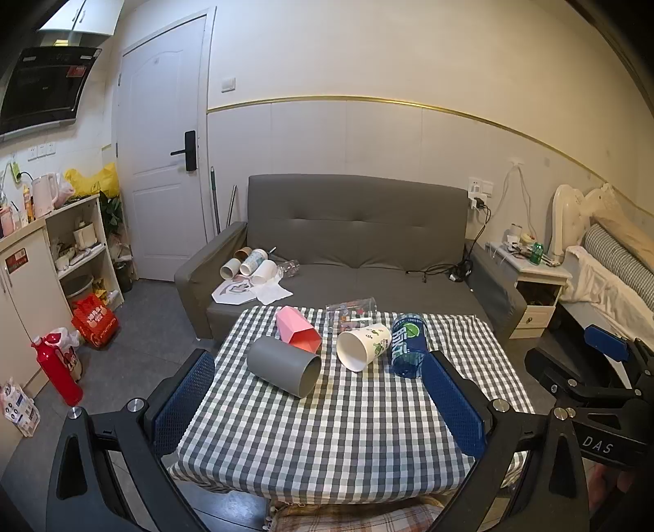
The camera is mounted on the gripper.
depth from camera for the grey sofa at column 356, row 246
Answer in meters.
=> Maybe 1.253m.
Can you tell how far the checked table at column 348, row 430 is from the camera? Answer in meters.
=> About 0.311m from the camera.
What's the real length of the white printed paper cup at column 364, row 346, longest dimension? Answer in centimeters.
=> Around 9.6cm, longest side.
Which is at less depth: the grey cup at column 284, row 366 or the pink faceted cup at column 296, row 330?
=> The grey cup, I think.
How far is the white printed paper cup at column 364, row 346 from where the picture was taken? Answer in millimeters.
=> Approximately 383mm.
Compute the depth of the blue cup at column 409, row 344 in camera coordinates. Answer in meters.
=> 0.384m or so.
